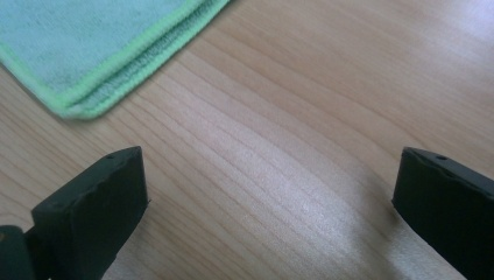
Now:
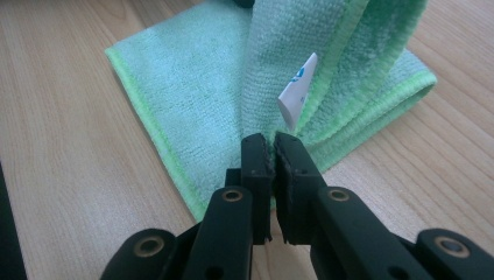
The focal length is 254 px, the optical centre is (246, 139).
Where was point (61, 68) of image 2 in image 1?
out of view
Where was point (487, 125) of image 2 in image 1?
[216, 60]
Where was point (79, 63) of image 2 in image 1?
out of view
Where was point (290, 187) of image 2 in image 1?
on the gripper
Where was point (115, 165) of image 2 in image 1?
out of view
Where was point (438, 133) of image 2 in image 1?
[173, 77]
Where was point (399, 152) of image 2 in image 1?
[135, 102]
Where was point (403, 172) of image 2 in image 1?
[137, 119]
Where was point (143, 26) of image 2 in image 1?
out of view
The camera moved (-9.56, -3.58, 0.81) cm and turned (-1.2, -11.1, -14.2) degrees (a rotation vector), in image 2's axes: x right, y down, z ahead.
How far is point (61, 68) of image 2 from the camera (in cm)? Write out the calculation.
Match in image 1: out of view, so can't triangulate
Estimated depth ~ 16.4 cm
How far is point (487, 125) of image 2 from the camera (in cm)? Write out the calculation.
Match in image 1: (216, 60)
Lens distortion: small
Corrected for the turn = (216, 60) rotated by (1.2, 11.1, 14.2) degrees = (286, 55)
Disparity in x = 286 - 487 = -201 px
Pixels from centre = 286 - 246 = 40 px
Depth = (focal length * move right - pixels from centre * move ahead) / disparity = (254 * (-9.56) - 40 * 0.81) / (-201) = (-2428.24 - 32.4) / (-201) = -2460.64 / (-201) = 12.2 cm
